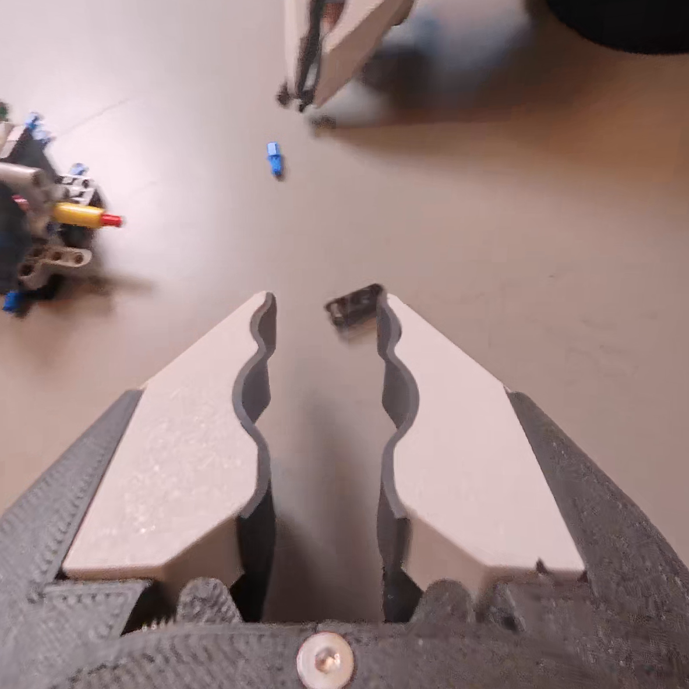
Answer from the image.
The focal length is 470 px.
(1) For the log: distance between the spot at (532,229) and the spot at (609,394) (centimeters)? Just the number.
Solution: 7.5
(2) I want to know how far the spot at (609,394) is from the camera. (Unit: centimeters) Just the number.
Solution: 17.2
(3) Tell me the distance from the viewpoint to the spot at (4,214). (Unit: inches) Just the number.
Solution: 6.1
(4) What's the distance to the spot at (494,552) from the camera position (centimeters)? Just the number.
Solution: 6.6
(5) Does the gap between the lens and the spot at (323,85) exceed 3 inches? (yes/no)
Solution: Yes.
